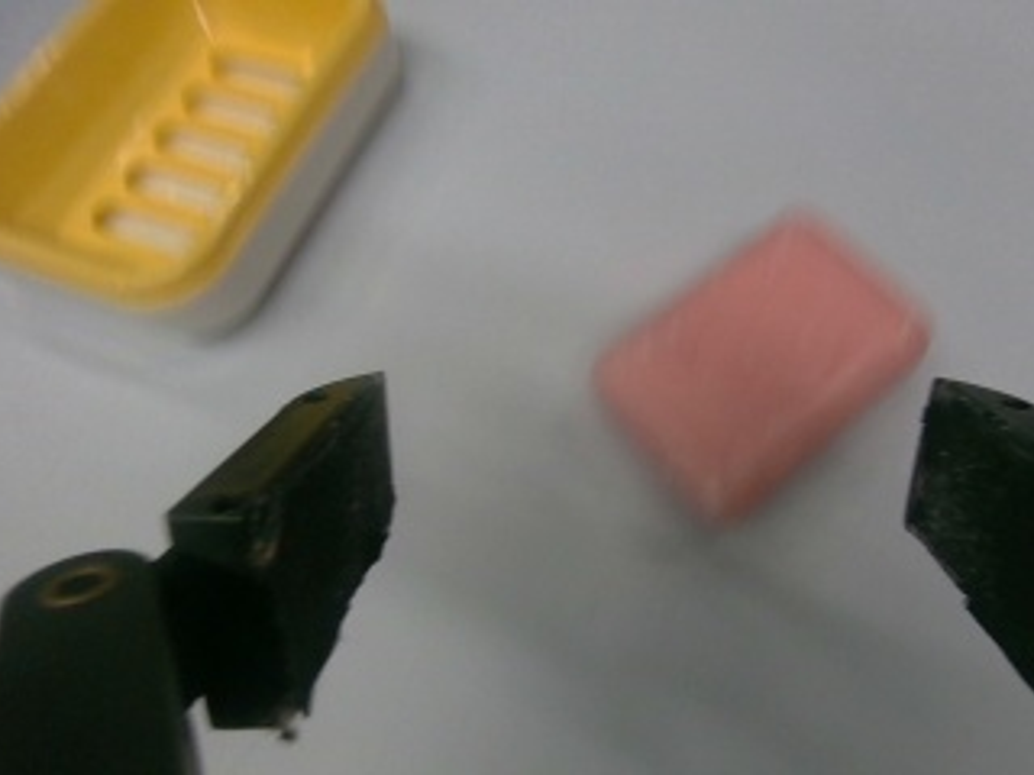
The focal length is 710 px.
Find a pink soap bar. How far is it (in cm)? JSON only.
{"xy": [744, 376], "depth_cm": 17.0}
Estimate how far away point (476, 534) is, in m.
0.188
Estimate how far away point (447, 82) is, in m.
0.250
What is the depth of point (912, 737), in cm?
16.4
